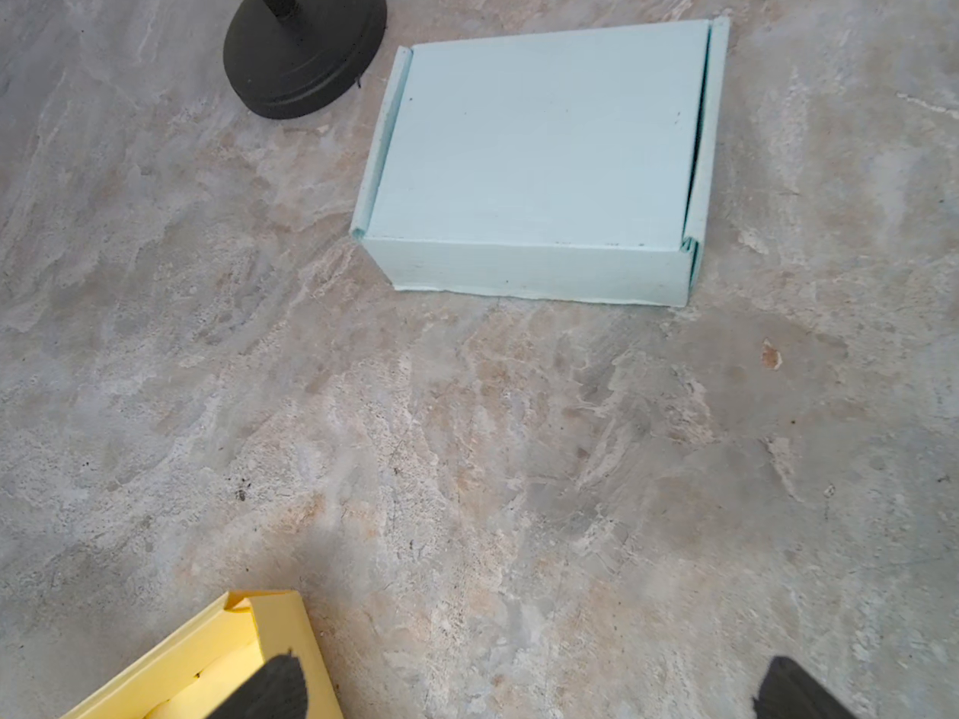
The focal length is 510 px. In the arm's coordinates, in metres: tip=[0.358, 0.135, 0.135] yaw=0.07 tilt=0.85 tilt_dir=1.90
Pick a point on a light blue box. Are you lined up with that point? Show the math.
Light blue box: pixel (539, 170)
Spot straight below the gripper: (599, 633)
Error right in the image: about -0.010 m
Error up in the image: about 0.175 m
Image right, in the arm's axes = (cos(yaw), sin(yaw)) = (cos(0.07), sin(0.07)) = (0.998, 0.070)
Image up, in the arm's axes = (-sin(yaw), cos(yaw)) = (-0.070, 0.998)
Move = error right * image right + error up * image up = -0.010 * (0.998, 0.070) + 0.175 * (-0.070, 0.998) = (-0.022, 0.174) m
Goal = tip + move = (0.358, 0.135) + (-0.022, 0.174) = (0.336, 0.309) m
Distance to move = sqrt((-0.022)^2 + 0.174^2) = 0.175 m
Lined up (within 0.02 m)? 0.175 >= 0.02, so no
